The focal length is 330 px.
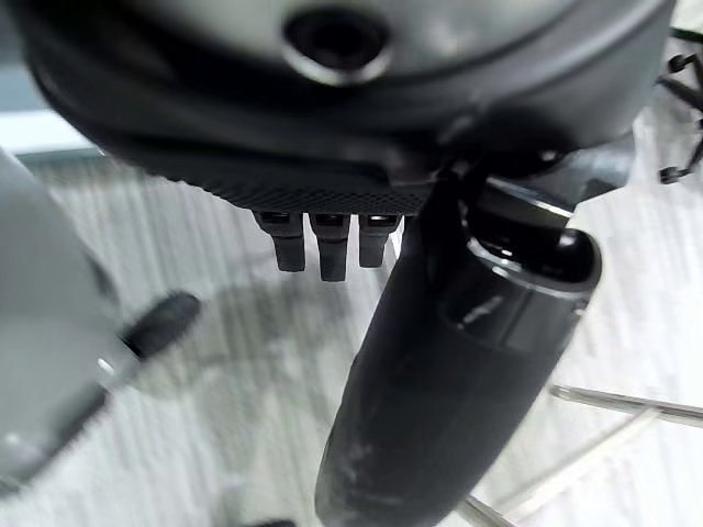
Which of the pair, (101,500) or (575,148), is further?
(101,500)

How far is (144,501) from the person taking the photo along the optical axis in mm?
514

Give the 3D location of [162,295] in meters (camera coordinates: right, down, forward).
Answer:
(-0.334, 0.031, 0.545)

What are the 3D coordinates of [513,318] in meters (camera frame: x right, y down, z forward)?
(0.024, 0.007, 0.054)

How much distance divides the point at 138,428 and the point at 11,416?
394mm

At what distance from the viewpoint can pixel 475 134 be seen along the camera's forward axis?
0.054m

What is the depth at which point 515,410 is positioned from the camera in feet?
0.206

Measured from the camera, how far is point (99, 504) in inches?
19.49

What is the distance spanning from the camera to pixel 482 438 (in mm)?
64

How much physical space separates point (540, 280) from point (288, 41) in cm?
5.2

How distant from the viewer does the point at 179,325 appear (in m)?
0.507

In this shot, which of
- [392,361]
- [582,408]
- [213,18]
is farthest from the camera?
[582,408]

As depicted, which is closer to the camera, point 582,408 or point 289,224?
point 289,224

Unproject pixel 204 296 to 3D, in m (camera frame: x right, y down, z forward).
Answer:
(-0.275, 0.034, 0.566)

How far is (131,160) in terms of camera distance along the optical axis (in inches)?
2.55

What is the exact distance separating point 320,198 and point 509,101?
1.79 inches

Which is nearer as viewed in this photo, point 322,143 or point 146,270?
point 322,143

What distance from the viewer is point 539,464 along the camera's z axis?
30.18 inches

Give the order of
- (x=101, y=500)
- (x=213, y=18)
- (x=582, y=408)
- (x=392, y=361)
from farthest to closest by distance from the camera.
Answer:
1. (x=582, y=408)
2. (x=101, y=500)
3. (x=392, y=361)
4. (x=213, y=18)

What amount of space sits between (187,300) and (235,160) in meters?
0.533

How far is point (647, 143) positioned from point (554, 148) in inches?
53.37

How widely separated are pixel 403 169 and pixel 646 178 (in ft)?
4.325

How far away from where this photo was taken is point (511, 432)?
0.068 meters
